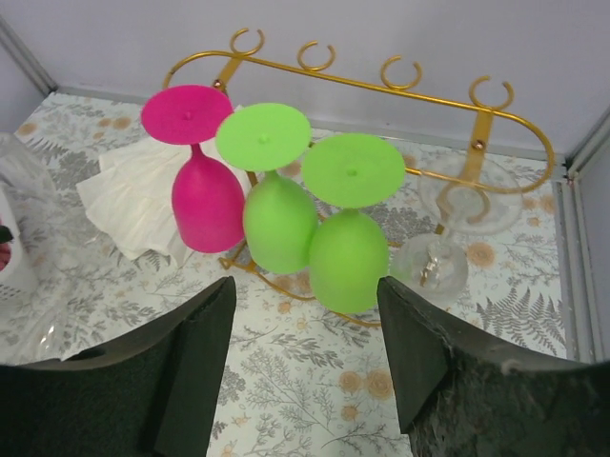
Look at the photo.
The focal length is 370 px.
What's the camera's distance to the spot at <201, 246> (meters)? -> 0.410
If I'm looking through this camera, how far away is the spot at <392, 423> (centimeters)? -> 48.2
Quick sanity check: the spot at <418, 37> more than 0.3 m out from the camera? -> Yes.
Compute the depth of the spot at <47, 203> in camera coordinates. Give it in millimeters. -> 704
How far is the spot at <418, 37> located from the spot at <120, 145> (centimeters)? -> 61.1
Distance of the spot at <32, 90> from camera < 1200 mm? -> Yes.
